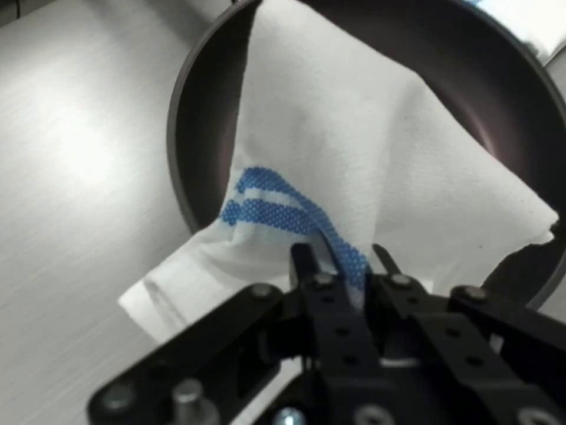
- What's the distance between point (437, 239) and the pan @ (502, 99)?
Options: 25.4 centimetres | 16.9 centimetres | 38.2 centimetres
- 25.4 centimetres
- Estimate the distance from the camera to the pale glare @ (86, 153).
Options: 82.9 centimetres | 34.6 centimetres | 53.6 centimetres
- 34.6 centimetres
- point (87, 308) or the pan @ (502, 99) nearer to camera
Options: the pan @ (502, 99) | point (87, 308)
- point (87, 308)
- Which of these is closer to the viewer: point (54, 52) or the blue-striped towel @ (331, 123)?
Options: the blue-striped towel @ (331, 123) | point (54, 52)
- the blue-striped towel @ (331, 123)
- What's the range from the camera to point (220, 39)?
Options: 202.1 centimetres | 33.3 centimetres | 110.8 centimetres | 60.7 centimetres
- 33.3 centimetres
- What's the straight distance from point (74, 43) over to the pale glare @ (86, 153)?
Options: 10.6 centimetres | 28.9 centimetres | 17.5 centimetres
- 10.6 centimetres
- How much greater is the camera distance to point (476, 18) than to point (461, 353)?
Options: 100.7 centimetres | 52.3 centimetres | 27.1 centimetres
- 27.1 centimetres
